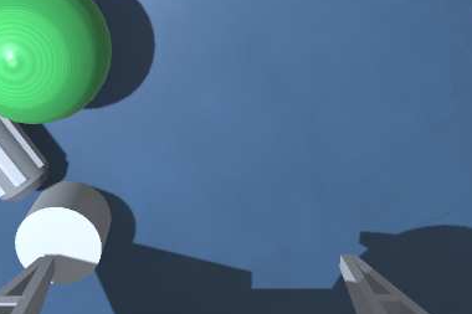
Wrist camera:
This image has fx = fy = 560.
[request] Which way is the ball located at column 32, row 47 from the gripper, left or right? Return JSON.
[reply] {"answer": "left"}
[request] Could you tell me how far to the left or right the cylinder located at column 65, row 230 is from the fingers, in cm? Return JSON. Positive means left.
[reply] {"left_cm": 4}
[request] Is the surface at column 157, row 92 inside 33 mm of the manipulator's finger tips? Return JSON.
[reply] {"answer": false}
